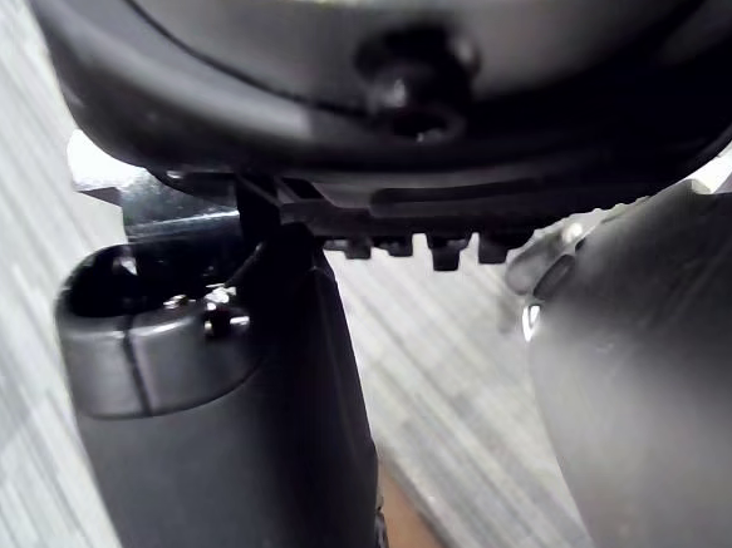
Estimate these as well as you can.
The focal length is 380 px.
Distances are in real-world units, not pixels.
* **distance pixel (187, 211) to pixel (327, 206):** 2.5cm
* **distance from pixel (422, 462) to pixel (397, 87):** 66.6cm
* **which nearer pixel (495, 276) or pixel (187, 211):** pixel (187, 211)
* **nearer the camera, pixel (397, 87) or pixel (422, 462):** pixel (397, 87)
